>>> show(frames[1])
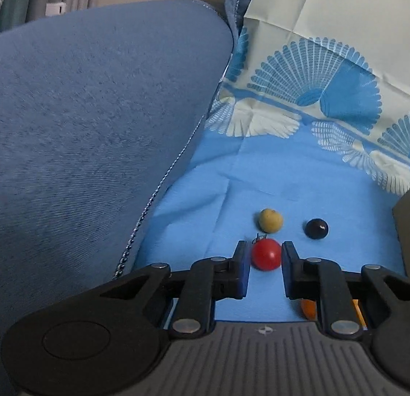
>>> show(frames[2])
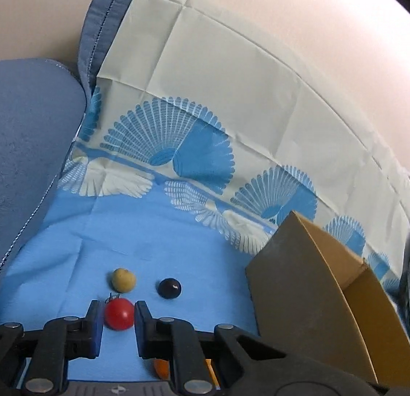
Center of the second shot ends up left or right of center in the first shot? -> right
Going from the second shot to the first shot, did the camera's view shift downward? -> yes
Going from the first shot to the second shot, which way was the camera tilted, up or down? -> up
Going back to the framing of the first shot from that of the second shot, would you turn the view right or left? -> left
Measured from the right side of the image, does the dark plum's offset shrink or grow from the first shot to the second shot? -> grow
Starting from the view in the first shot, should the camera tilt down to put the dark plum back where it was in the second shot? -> no
